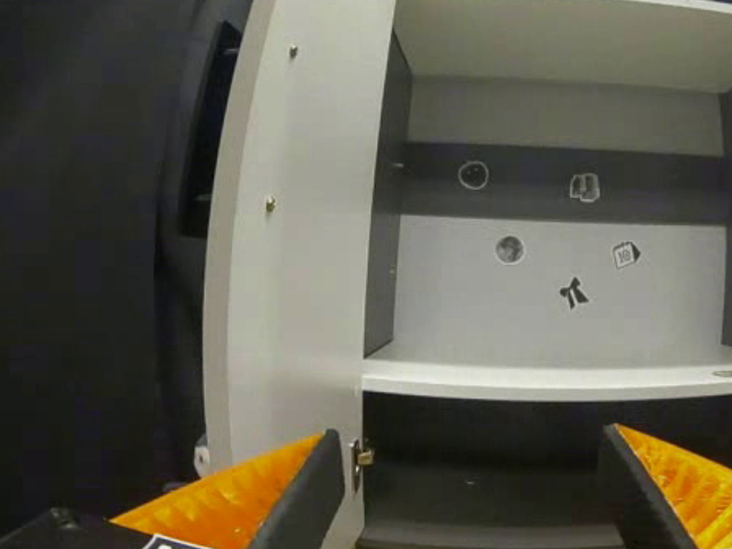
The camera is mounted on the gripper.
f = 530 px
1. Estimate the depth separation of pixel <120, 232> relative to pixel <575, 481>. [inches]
11.1 inches
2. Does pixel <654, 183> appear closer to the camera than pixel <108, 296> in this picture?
yes
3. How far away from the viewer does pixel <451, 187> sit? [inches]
28.1 inches
